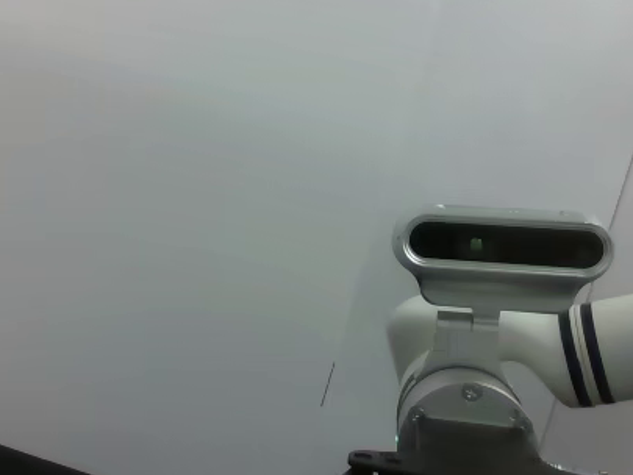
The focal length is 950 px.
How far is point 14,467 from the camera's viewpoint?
78.3cm

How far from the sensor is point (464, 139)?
2.696 ft

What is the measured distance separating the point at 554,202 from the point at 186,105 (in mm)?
321

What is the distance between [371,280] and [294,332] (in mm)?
79

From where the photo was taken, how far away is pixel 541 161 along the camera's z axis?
0.82 m

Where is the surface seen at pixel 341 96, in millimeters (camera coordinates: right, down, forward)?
(21, -121, 820)

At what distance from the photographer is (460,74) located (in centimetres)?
82.3

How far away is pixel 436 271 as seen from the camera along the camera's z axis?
409 millimetres

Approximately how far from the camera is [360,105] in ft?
2.69

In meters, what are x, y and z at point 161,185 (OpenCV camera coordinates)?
(-0.133, -0.045, 0.813)

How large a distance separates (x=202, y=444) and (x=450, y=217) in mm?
475

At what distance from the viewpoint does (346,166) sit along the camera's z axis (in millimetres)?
819

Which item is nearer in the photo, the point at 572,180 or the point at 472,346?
the point at 472,346

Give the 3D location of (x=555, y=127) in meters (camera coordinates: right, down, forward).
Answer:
(0.199, -0.092, 0.824)

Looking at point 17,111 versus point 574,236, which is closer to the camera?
point 574,236

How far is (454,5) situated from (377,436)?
371 mm

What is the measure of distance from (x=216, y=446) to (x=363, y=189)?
0.838ft

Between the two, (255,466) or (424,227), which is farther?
(255,466)

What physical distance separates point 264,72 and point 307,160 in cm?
8.3

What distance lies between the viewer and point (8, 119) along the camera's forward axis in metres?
0.81

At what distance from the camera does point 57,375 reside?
0.81 metres
